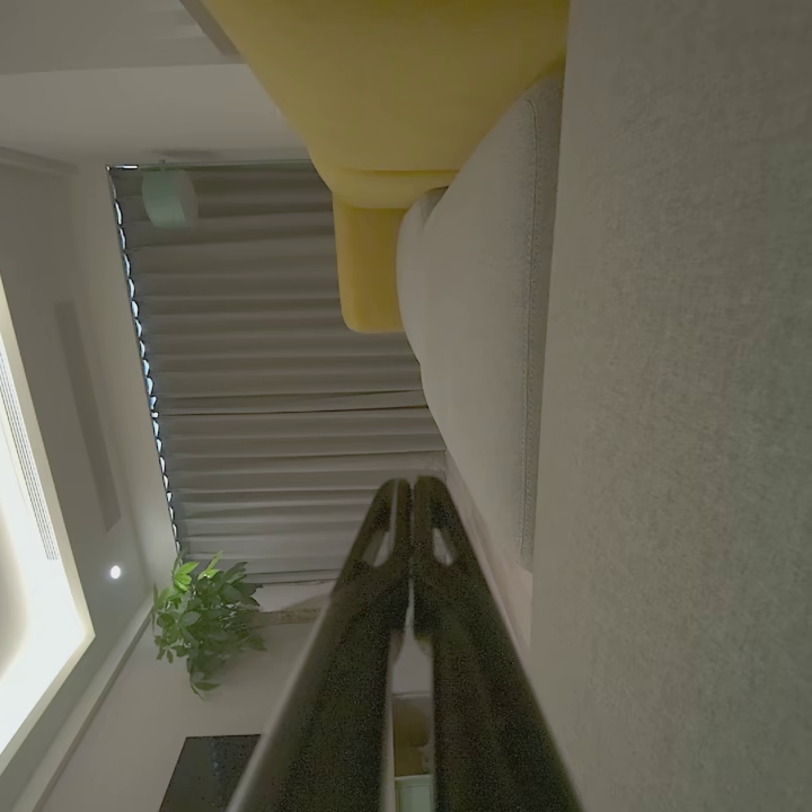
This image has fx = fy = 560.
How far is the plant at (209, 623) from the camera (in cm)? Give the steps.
Actual size: about 58.1 cm
Edge pixels: (157, 632), (254, 617)
Size in pixels = sqrt((254 - 157)^2 + (632 - 617)^2) = 98 px
Depth = focal length * actual size / size in pixels = 560 * 58.1 / 98 = 332.0 cm
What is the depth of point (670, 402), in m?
0.206
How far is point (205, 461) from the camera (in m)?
3.954
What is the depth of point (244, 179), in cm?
335.3
